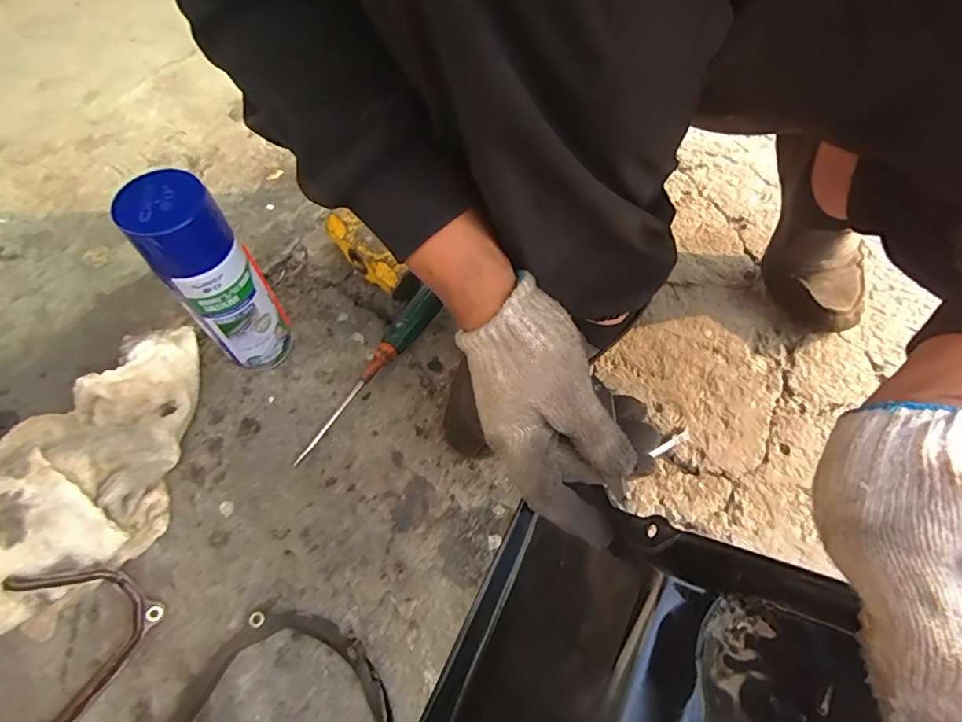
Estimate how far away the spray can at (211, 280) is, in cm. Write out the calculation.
Edges: (136, 176), (282, 360)
Actual size ≈ 20.2 cm
Size in pixels = sqrt((282 - 136)^2 + (360 - 176)^2) = 235 px
Focal length ≈ 510 px
Distance from the camera = focal length * actual size / size in pixels = 510 * 20.2 / 235 = 43.8 cm
